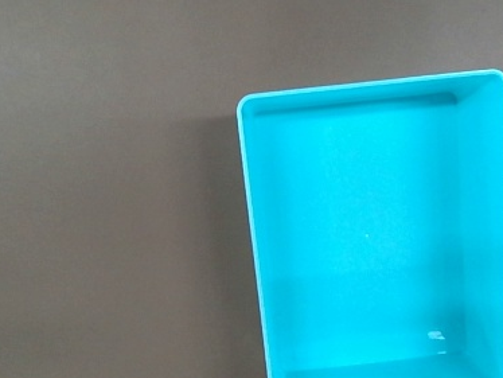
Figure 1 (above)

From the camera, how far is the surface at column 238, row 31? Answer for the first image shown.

Approx. 55.5 centimeters

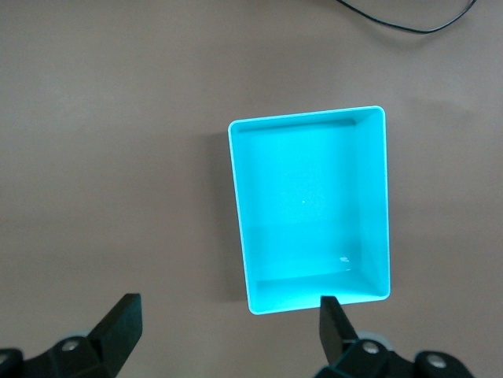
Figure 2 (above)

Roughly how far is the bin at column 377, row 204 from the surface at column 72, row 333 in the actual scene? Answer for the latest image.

Approx. 64.4 centimeters

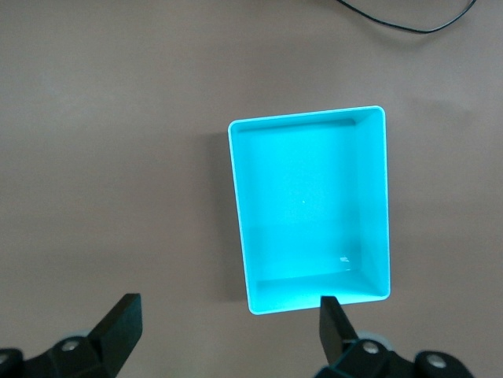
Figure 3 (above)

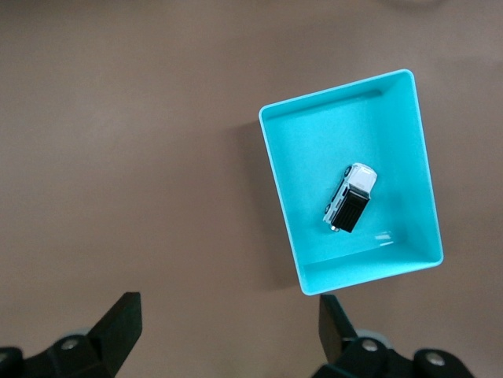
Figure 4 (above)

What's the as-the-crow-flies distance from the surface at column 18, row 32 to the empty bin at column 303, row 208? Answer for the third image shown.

Approx. 59.2 centimeters

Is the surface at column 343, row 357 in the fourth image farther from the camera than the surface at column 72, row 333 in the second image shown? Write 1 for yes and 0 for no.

0

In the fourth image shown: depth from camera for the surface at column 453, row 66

Approx. 54.9 centimeters

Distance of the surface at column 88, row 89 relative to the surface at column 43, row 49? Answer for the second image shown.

Approx. 9.9 centimeters

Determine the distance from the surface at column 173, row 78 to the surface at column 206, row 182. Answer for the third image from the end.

Approx. 19.5 centimeters

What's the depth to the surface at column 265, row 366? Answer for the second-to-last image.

Approx. 63.7 centimeters

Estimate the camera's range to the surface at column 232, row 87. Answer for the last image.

Approx. 56.1 centimeters

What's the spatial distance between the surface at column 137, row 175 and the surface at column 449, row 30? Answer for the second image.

Approx. 62.8 centimeters

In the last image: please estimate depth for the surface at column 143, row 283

Approx. 62.1 centimeters

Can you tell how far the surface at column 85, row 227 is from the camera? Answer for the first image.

Approx. 57.9 centimeters

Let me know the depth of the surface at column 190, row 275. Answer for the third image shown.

Approx. 60.1 centimeters

